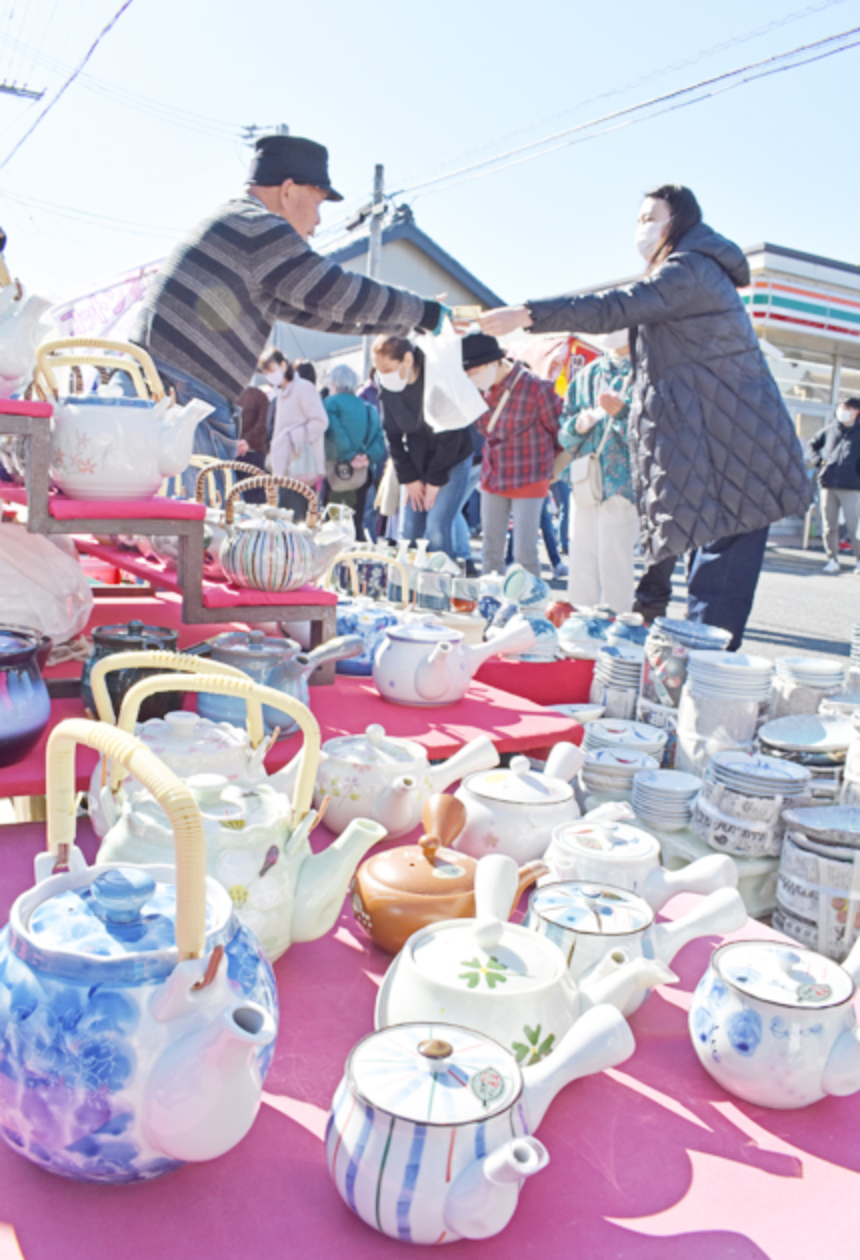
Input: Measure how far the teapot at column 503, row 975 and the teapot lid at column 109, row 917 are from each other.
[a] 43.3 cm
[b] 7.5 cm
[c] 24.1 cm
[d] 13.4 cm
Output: [c]
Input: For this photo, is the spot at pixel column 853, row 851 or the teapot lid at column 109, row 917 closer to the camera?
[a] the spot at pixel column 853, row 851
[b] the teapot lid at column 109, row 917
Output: [b]
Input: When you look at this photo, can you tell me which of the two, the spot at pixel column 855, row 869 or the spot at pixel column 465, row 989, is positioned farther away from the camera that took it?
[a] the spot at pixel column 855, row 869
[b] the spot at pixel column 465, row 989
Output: [a]
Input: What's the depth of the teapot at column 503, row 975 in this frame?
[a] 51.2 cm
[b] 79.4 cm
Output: [b]
